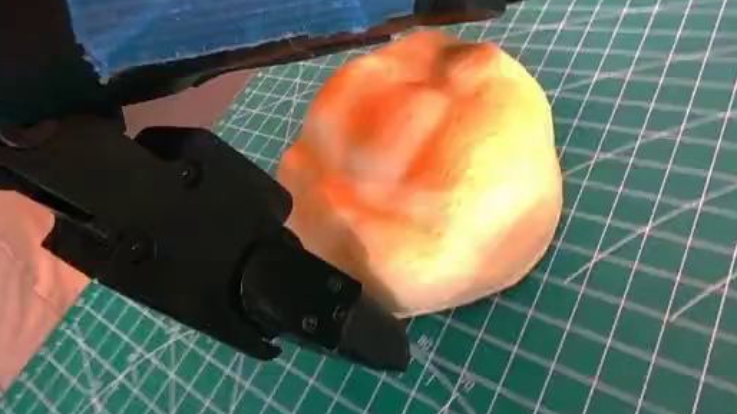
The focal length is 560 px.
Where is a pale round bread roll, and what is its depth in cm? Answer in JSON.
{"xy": [420, 172], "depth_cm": 12.7}
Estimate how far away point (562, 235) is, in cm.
14.9
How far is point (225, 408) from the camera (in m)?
0.157
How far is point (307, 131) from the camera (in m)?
0.148
